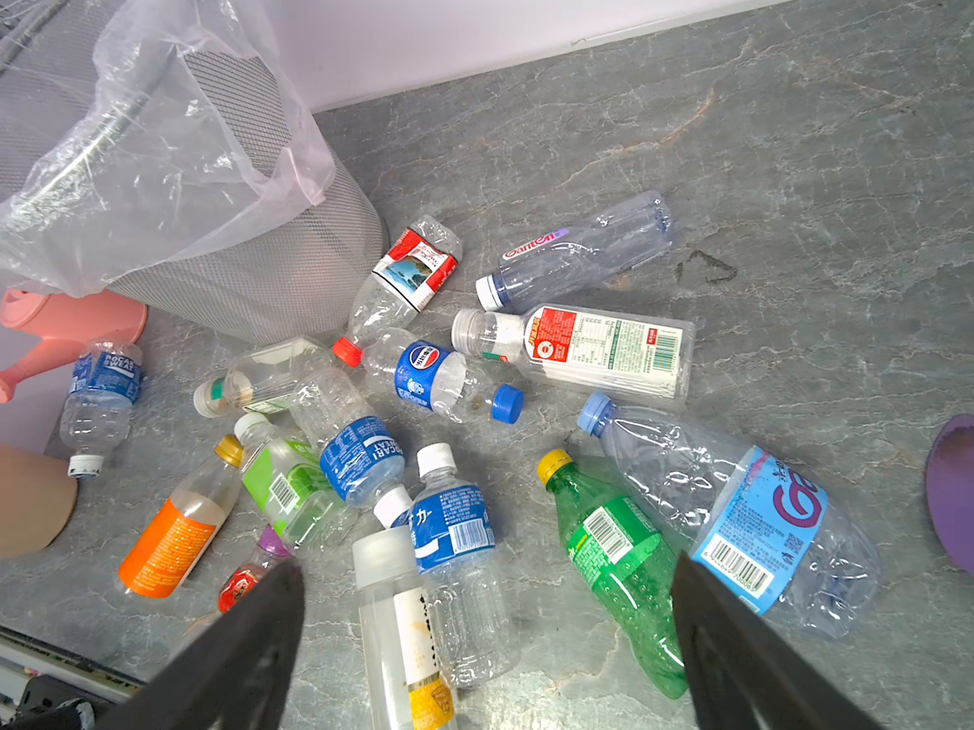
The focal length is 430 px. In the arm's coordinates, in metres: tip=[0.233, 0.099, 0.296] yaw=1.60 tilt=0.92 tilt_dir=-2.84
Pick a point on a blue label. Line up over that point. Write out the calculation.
Blue label: at (756, 542)
Where the gripper would land: (596, 553)
Gap right in the picture ≈ 0.097 m
Gap up in the picture ≈ 0.006 m
Picture right, in the arm's axes = (cos(yaw), sin(yaw)) = (cos(1.60), sin(1.60)) = (-0.029, 1.000)
Picture up, in the arm's axes = (-sin(yaw), cos(yaw)) = (-1.000, -0.029)
Move = gap right × picture right + gap up × picture up = 0.097 × (-0.029, 1.000) + 0.006 × (-1.000, -0.029) = (-0.009, 0.097) m
Goal = tip + move = (0.233, 0.099) + (-0.009, 0.097) = (0.224, 0.196) m
Length of the move = √((-0.009)² + 0.097²) = 0.097 m
Lined up already (within 0.02 m)? 0.097 ≥ 0.02, so no
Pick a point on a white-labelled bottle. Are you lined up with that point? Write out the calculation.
White-labelled bottle: at (413, 368)
Where the gripper would land: (596, 553)
Gap right in the picture ≈ -0.146 m
Gap up in the picture ≈ 0.142 m
Picture right, in the arm's axes = (cos(yaw), sin(yaw)) = (cos(1.60), sin(1.60)) = (-0.029, 1.000)
Picture up, in the arm's axes = (-sin(yaw), cos(yaw)) = (-1.000, -0.029)
Move = gap right × picture right + gap up × picture up = -0.146 × (-0.029, 1.000) + 0.142 × (-1.000, -0.029) = (-0.138, -0.150) m
Goal = tip + move = (0.233, 0.099) + (-0.138, -0.150) = (0.095, -0.051) m
Length of the move = √((-0.138)² + (-0.150)²) = 0.204 m
Lined up (within 0.02 m)? 0.204 ≥ 0.02, so no
